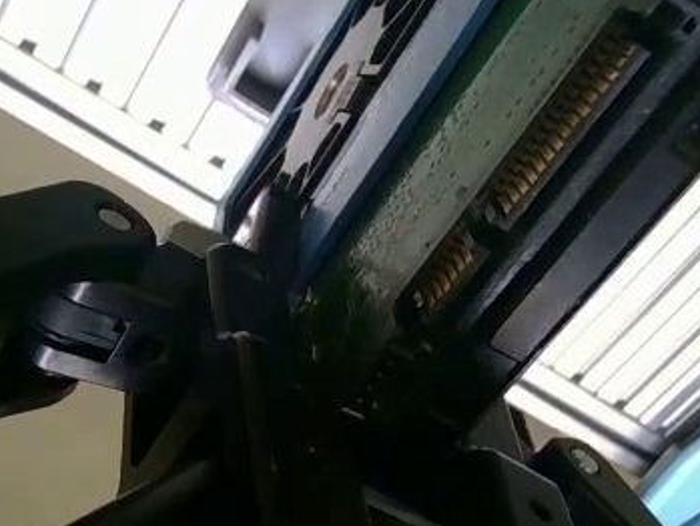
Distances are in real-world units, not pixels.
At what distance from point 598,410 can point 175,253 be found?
48.7 cm

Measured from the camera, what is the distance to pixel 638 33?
92mm

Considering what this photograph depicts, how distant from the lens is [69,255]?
9.9 cm

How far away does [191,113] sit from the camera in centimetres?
45.4

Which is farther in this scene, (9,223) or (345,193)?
(345,193)

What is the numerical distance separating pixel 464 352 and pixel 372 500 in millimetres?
23

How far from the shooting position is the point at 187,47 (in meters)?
0.437

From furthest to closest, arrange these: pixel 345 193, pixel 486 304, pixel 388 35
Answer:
pixel 388 35 > pixel 345 193 > pixel 486 304

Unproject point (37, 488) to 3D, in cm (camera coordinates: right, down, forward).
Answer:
(-65.9, 47.5, 161.3)

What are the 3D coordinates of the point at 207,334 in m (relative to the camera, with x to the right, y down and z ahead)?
(-0.020, 0.010, 0.109)

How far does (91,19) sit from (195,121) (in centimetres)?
7.8

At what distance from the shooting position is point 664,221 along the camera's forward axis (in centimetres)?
48.5

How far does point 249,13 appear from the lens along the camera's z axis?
426 mm

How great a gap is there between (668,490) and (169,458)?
0.509 meters

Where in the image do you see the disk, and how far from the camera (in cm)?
(502, 119), 10.3 cm

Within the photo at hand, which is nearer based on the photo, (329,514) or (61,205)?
(329,514)

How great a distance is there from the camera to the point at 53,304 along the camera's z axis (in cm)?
10.2

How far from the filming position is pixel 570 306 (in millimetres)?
103
